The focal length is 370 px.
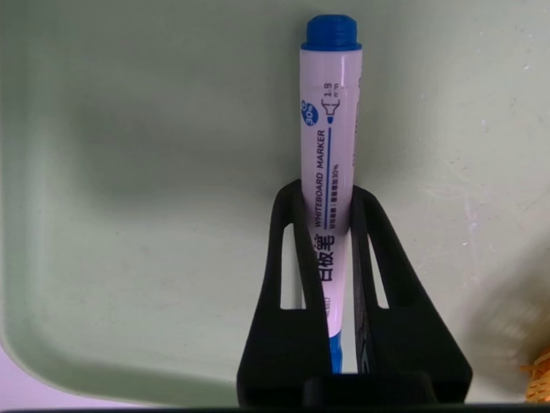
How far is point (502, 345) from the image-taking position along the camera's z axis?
0.533 ft

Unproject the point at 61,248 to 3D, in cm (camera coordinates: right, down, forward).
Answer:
(-7.5, 1.5, 13.5)

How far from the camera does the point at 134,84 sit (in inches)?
4.26

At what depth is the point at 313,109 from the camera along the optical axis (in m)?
0.120

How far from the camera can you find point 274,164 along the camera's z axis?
120 mm

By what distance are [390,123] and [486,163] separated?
0.038m

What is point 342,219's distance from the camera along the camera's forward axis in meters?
0.140

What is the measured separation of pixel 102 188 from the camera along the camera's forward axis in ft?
0.406

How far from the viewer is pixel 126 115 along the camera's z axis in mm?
112

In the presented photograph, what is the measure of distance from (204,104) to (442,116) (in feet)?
0.240

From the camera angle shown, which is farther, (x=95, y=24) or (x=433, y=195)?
(x=433, y=195)

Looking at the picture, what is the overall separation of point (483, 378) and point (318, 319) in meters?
0.129

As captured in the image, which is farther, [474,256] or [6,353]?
[6,353]

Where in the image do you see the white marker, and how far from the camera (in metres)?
(330, 143), 0.124 metres

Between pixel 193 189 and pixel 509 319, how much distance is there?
144 mm

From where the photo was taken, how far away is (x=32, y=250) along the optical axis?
135 mm

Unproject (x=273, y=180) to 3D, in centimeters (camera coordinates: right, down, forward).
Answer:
(0.0, -0.8, 12.3)

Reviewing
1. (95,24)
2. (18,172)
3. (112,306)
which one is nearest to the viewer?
(95,24)
